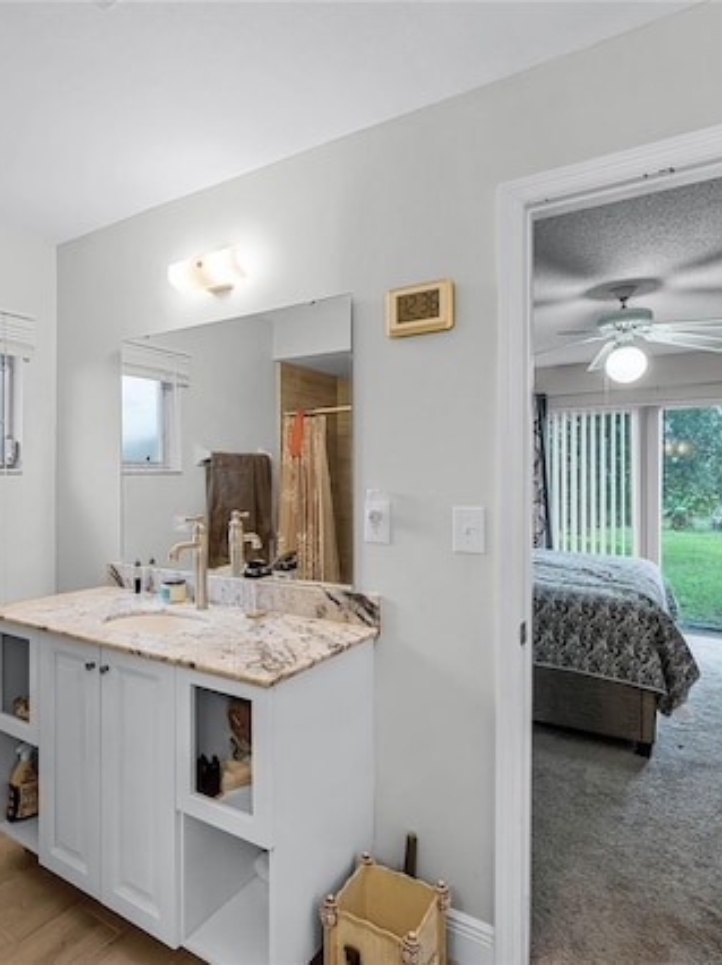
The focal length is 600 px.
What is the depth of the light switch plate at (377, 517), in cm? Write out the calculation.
Endpoints: (377, 490), (377, 544)
Physical size ≈ 16.6 cm
Apparent size = 544 - 490 = 54 px
Distance from the camera = focal length · physical size / apparent size = 600 · 16.6 / 54 = 184.4 cm
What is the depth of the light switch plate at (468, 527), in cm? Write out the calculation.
Endpoints: (469, 506), (469, 554)
Physical size ≈ 13.6 cm
Apparent size = 554 - 506 = 48 px
Distance from the camera = focal length · physical size / apparent size = 600 · 13.6 / 48 = 170.0 cm
